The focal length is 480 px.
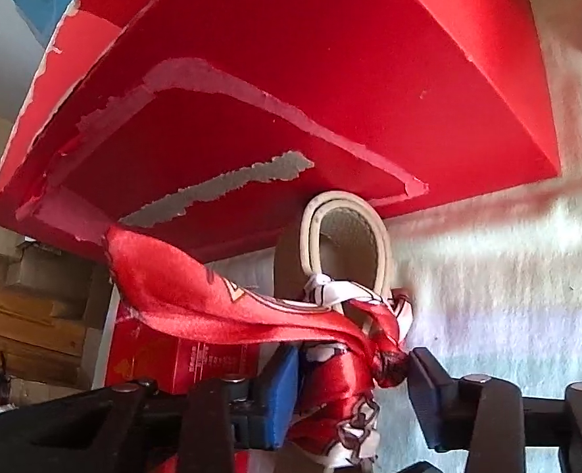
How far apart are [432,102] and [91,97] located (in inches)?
3.89

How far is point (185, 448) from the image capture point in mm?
70

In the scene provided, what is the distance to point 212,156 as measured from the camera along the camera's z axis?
16.3 cm

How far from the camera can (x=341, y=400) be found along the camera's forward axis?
0.385ft

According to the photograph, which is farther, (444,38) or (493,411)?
(444,38)

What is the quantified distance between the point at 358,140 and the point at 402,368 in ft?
0.222

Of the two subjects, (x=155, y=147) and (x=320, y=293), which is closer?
(x=320, y=293)

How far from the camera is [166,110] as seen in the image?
0.459 feet

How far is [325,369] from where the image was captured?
0.120 m

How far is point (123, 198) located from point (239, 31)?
0.393ft

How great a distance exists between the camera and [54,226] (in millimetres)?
255

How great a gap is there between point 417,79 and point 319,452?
98mm

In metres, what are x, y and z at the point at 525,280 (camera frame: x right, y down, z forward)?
(0.075, 0.014, 0.145)

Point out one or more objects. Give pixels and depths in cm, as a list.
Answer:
- big red box (352,27): 10.2 cm

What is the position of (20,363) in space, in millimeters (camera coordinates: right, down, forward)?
(-1397, 635, 2174)

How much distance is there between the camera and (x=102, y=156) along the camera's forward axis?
170 millimetres

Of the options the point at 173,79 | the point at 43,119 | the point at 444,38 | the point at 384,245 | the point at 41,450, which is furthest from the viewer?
the point at 43,119

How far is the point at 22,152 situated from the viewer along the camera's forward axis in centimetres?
29.3
